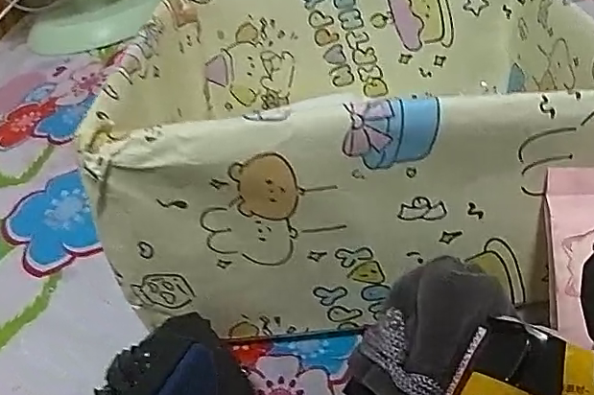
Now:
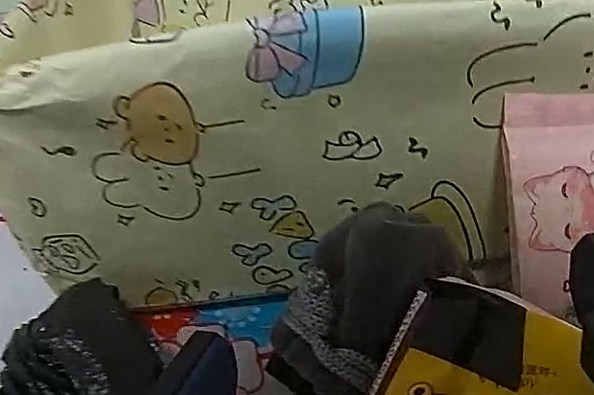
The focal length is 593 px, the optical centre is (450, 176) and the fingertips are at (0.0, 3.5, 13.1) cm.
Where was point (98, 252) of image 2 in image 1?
[194, 290]
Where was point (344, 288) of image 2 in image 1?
[415, 325]
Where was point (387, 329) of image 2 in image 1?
[451, 359]
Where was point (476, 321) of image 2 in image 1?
[526, 351]
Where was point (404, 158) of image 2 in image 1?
[464, 219]
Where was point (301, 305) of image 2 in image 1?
[381, 338]
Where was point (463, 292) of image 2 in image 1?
[516, 328]
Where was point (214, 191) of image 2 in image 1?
[305, 242]
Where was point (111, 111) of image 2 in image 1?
[225, 174]
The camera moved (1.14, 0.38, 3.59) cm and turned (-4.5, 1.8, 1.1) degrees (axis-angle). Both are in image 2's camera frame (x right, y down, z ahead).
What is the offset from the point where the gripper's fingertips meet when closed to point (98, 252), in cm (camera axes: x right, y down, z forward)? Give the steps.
In image 1: (194, 290)
Lens distortion: too large to triangulate
Depth ≈ 15.5 cm
Right of the camera ≈ -10.6 cm
Down from the camera ≈ 2.3 cm
From the fingertips = (right, down, depth) - fingertips = (-10.6, 2.3, 15.5) - (0.0, 3.5, 13.1) = (-10.6, -1.2, 2.4) cm
Would closing now pinch that exact spot? no
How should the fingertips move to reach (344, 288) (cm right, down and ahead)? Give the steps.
In image 1: (415, 325)
Lens distortion: small
Corrected for the turn = (415, 325) rotated by (4.5, -1.8, -1.1) degrees = (399, 277)
Shift in x = 399 - 344 = 55 px
Pixels from centre = 399 - 450 = -51 px
Depth = (focal length · move right - pixels from centre · move ahead) / shift = (593 · 1.14 - (-51) · 3.59) / 55 = (676.02 - (-183.09)) / 55 = 859.11 / 55 = 15.6 cm
Right of the camera = (x - centre x) · depth / focal length = (344 - 450) · 15.6 / 593 = -2.8 cm
Down from the camera = (y - centre y) · depth / focal length = (288 - 176) · 15.6 / 593 = 2.9 cm
From the fingertips = (right, down, depth) - fingertips = (-2.8, 2.9, 15.6) - (0.0, 3.5, 13.1) = (-2.8, -0.6, 2.5) cm
Would closing now pinch that exact spot? no
